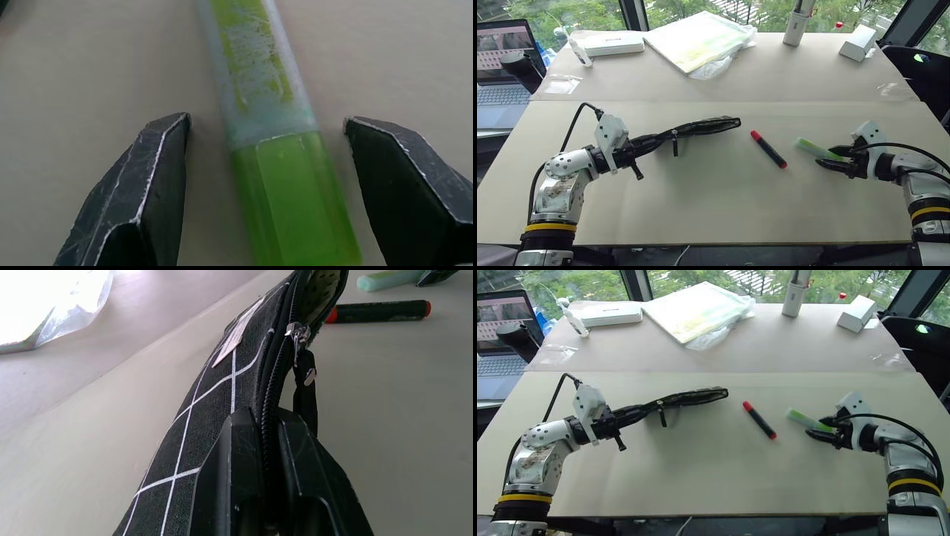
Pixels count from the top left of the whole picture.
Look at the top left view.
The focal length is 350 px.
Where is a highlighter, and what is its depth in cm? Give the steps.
Position in the image: (260, 115)
Endpoints: (223, 121), (307, 94)
Span in the image = √((307 - 223)² + (121 - 94)²) = 88 px
Actual span ≈ 2.4 cm
Distance = focal length × actual span / span in the image = 350 × 2.4 / 88 = 9.5 cm
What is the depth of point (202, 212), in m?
0.093
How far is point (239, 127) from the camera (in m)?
0.091
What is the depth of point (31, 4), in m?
0.120
